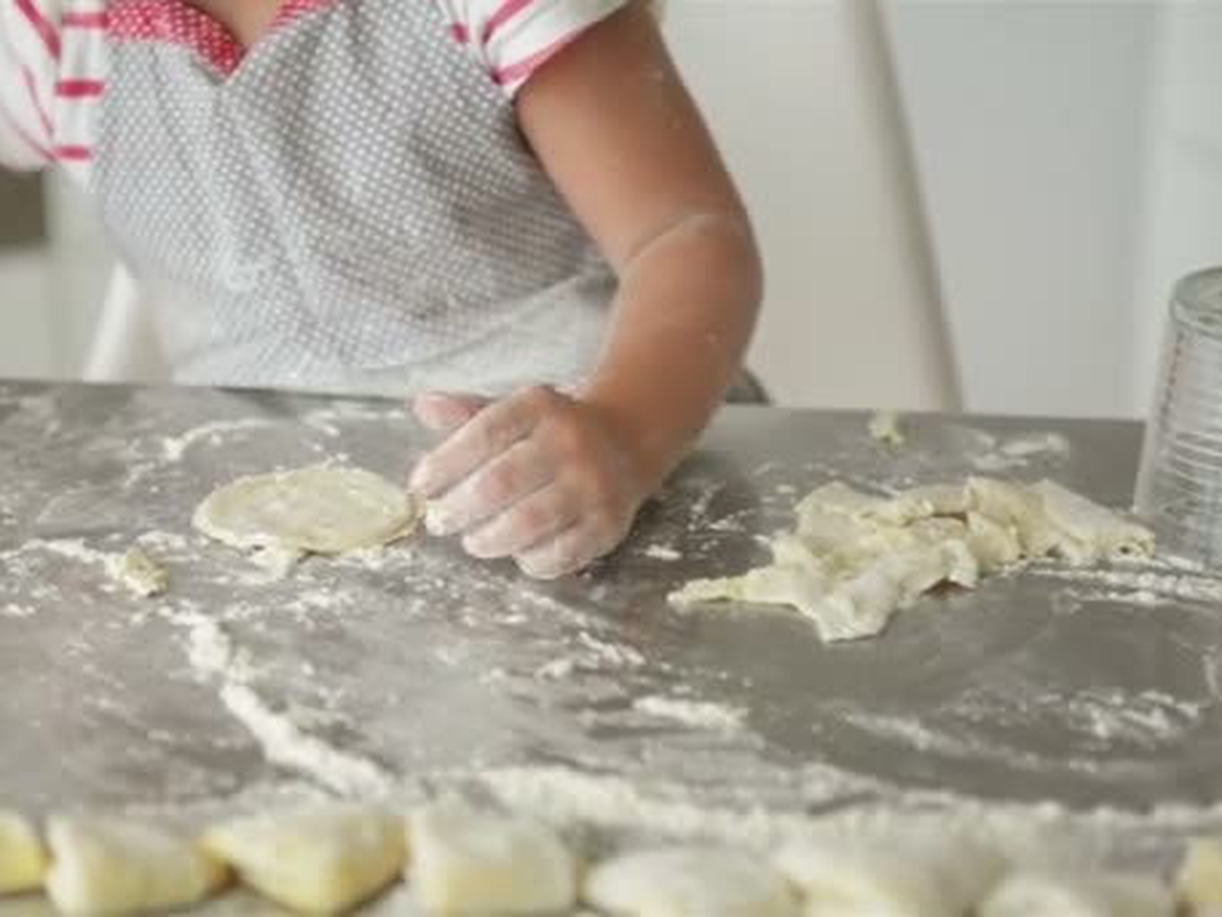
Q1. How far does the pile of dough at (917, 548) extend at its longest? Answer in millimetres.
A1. 160 millimetres.

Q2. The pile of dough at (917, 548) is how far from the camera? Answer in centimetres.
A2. 120.1 centimetres.

